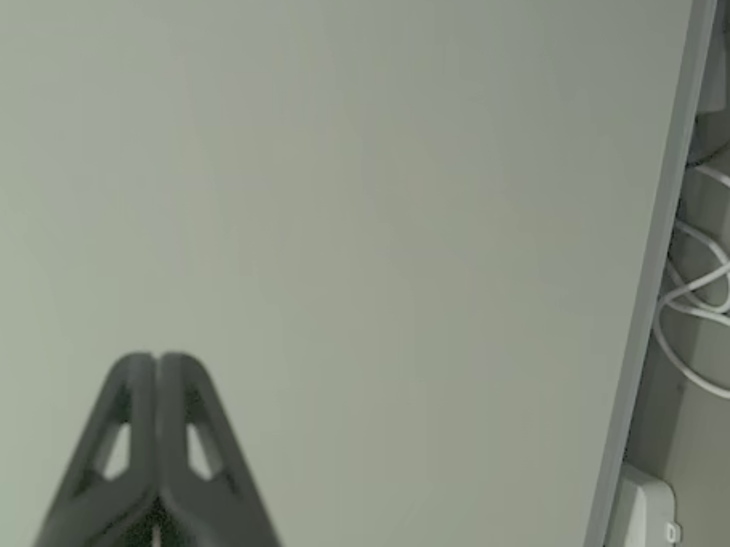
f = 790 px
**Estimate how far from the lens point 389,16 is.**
About 0.646 m.

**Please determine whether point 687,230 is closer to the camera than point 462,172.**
Nope.

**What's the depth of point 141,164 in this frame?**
About 0.633 m.

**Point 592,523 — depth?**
About 0.882 m.

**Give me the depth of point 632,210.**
About 0.758 m.

